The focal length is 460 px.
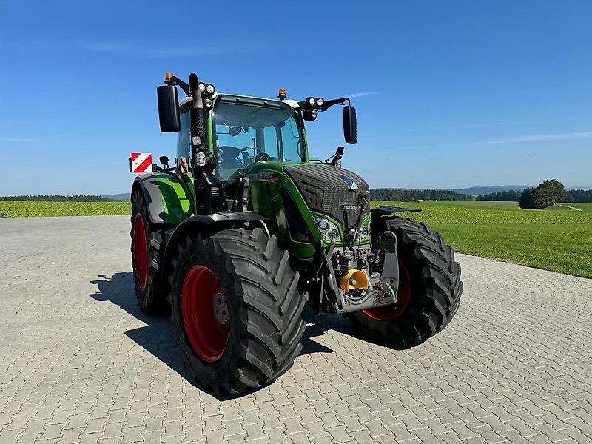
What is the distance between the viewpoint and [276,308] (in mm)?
3227

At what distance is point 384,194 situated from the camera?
5641 cm

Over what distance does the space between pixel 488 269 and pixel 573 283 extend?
171cm

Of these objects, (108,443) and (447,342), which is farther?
(447,342)

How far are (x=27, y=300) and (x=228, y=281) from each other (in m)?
4.90

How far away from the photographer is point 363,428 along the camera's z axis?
3.00 metres

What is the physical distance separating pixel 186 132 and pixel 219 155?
990 mm

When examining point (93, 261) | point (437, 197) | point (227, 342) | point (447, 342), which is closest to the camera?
point (227, 342)

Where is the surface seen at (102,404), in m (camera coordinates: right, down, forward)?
(-1.42, 1.33, 3.35)

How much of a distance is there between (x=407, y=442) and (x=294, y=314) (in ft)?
3.58

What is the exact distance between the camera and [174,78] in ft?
14.9

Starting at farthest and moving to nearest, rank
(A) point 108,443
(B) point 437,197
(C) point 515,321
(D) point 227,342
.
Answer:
(B) point 437,197 → (C) point 515,321 → (D) point 227,342 → (A) point 108,443

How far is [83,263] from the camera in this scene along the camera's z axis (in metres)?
10.2

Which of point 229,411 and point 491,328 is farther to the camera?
point 491,328

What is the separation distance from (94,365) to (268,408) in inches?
72.5

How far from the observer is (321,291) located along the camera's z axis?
12.4 feet

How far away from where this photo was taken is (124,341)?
4844 mm

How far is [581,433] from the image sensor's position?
9.62 ft

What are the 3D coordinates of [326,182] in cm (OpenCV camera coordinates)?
(26, -34, 392)

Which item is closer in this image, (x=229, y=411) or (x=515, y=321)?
(x=229, y=411)

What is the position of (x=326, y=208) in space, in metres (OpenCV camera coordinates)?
(0.26, -0.12, 3.87)

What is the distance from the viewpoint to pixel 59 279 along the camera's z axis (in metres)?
8.30

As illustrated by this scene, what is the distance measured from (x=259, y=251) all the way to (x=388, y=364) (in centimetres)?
169
